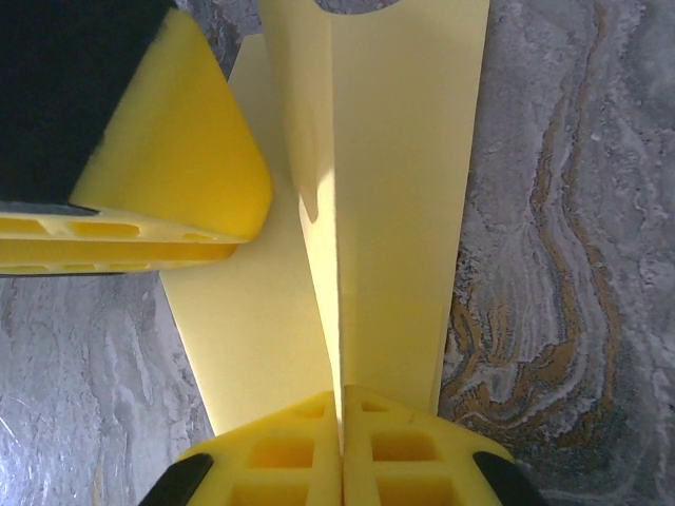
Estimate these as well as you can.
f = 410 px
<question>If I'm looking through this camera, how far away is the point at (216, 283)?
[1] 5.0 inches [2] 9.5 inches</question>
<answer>1</answer>
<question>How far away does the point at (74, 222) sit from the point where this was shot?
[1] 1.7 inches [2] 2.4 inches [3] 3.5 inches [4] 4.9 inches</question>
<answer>2</answer>
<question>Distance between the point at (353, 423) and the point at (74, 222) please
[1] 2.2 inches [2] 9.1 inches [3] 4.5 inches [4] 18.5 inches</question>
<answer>1</answer>
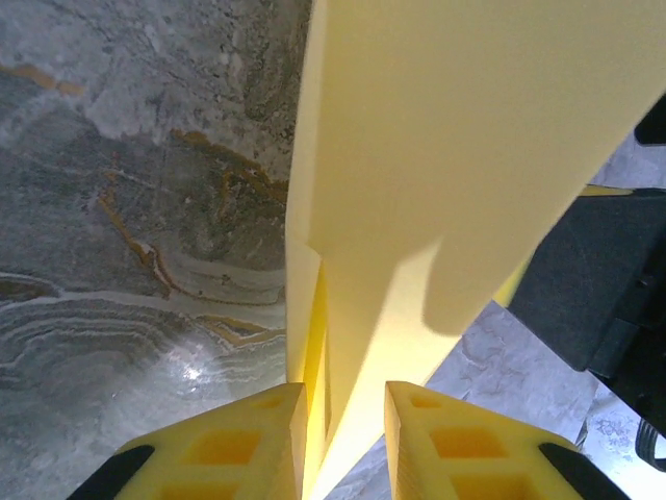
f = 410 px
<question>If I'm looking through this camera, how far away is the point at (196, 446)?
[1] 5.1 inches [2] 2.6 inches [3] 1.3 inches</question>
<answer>2</answer>
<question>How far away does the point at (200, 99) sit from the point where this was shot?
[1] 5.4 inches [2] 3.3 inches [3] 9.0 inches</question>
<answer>2</answer>
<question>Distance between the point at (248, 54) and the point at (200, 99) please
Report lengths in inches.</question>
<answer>0.6 inches</answer>
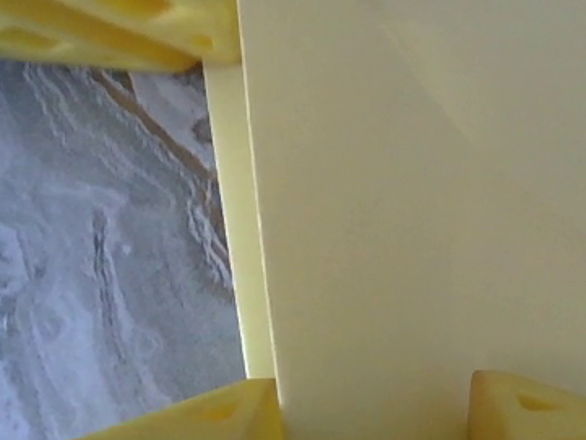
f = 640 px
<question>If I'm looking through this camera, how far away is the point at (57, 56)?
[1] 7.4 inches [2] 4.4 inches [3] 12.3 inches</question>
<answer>2</answer>
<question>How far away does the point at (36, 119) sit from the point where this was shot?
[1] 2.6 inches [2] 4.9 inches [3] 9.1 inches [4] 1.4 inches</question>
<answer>2</answer>
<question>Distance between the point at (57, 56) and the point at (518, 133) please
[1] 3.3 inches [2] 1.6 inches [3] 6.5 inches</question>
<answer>1</answer>
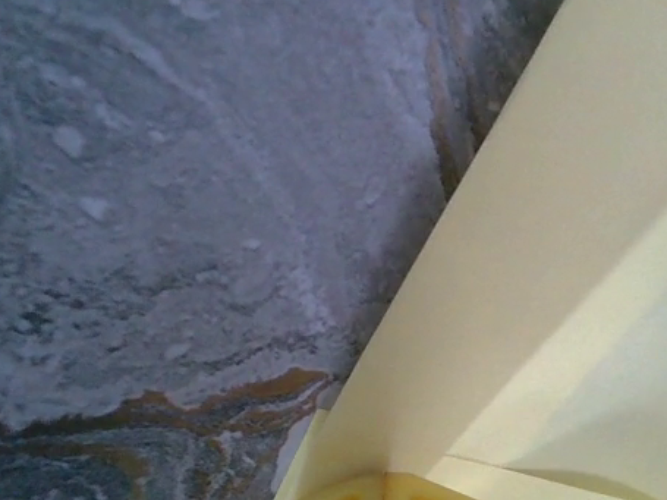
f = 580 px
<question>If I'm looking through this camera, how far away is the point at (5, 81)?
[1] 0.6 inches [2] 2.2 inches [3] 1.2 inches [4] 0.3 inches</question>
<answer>2</answer>
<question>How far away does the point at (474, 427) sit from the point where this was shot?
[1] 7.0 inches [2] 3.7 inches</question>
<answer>2</answer>
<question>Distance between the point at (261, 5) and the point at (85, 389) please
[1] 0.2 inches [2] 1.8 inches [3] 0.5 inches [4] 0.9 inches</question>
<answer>2</answer>
